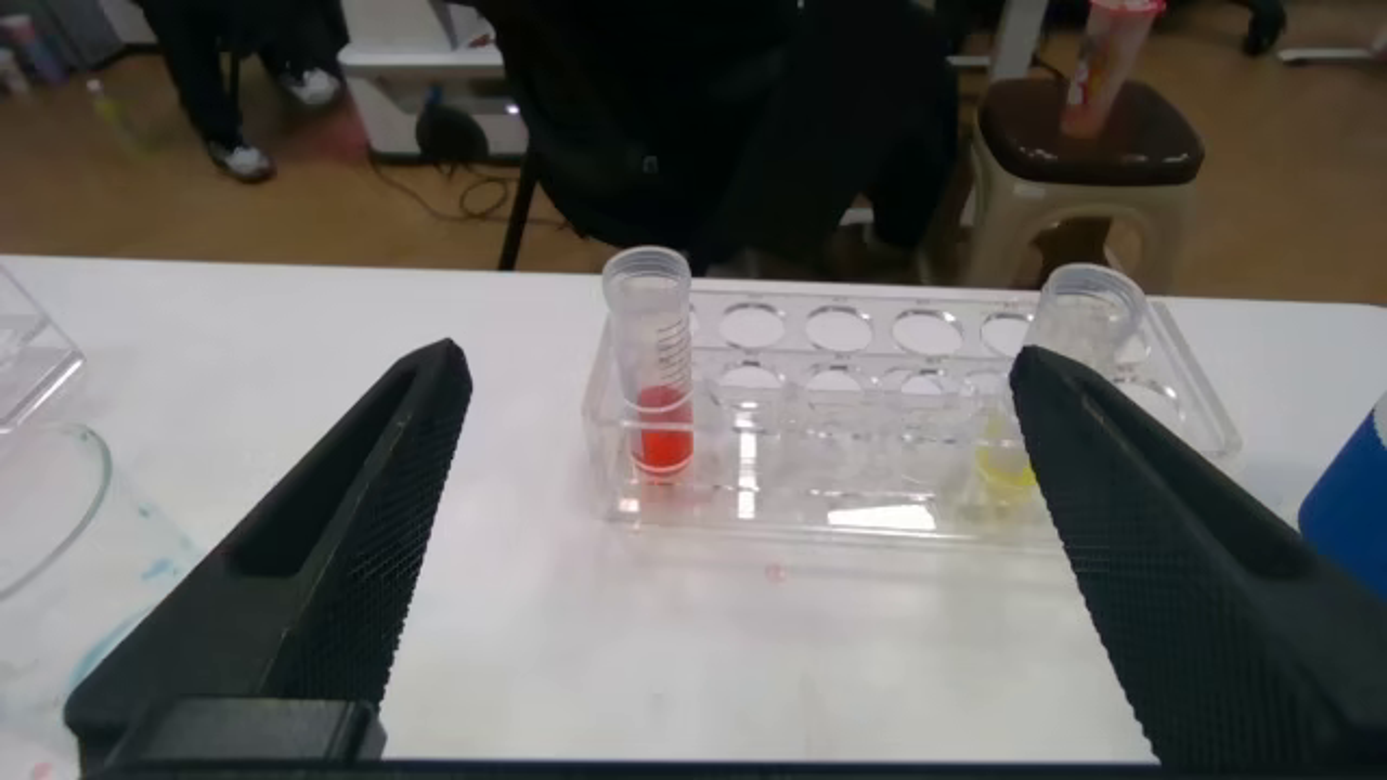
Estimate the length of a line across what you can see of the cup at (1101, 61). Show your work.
Actual span: about 7.2 cm
Edges: (1079, 50), (1128, 74)
Span in pixels = sqrt((1128 - 1079)^2 + (74 - 50)^2) = 55 px
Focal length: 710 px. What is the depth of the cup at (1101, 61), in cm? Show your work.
Distance = focal length * actual span / span in pixels = 710 * 7.2 / 55 = 92.9 cm
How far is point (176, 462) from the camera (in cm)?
35.3
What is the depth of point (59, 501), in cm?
21.6
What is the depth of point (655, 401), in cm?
27.3
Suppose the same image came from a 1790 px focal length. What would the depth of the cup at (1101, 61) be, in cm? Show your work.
Distance = focal length * actual span / span in pixels = 1790 * 7.2 / 55 = 234.3 cm
